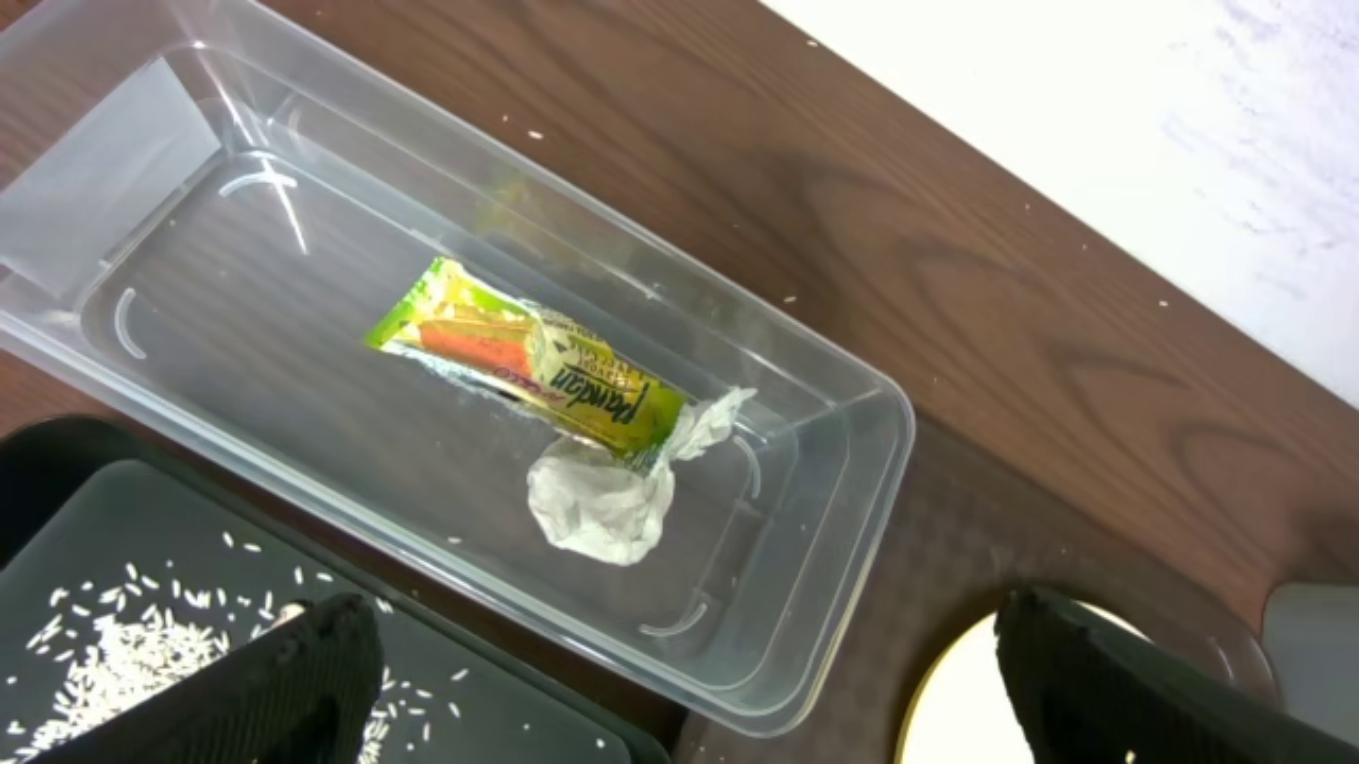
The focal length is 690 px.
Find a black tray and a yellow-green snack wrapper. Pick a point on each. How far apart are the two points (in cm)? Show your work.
Black tray: pixel (111, 508), depth ≈ 26.5 cm
Yellow-green snack wrapper: pixel (517, 349), depth ≈ 30.0 cm
Offset across the image ≈ 16.3 cm
Depth offset = 30.0 - 26.5 = 3.5 cm
Straight-line distance = sqrt(offset across the image^2 + depth offset^2) = sqrt(16.3^2 + 3.5^2) = 16.7 cm
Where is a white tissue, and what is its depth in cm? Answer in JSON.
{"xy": [601, 506], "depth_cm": 28.5}
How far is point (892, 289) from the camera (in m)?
0.40
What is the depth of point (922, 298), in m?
0.40
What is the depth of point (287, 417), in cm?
29.2
